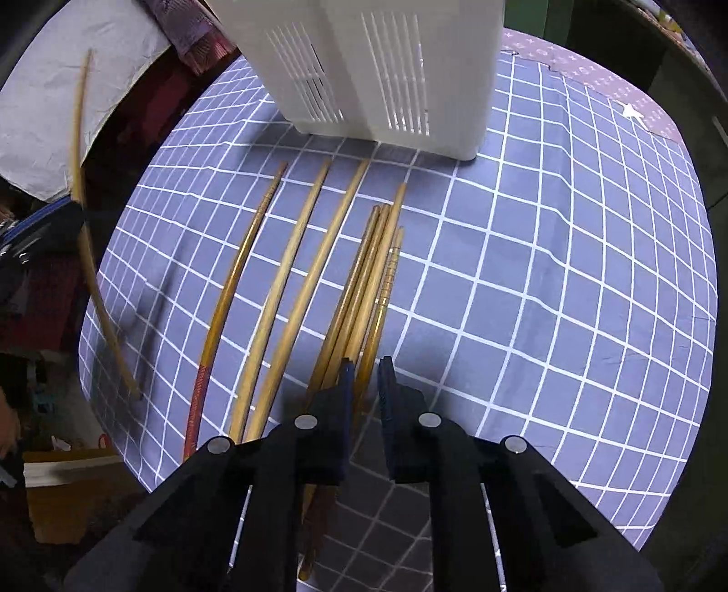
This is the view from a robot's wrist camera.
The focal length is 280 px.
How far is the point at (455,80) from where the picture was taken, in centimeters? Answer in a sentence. The z-distance from the camera to the point at (455,80) is 9.0 cm.
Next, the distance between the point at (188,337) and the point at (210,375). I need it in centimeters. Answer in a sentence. From the point at (188,337) to the point at (210,375) it is 3.3 cm.
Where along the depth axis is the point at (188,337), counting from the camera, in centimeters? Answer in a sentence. The camera sees the point at (188,337) at a depth of 16.5 cm.
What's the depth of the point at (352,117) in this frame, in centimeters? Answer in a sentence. The distance from the camera to the point at (352,117) is 14.4 cm.
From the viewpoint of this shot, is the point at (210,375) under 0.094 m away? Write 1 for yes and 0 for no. 0
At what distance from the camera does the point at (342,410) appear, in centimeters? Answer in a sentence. In this image, the depth of the point at (342,410) is roughly 8.7 cm.
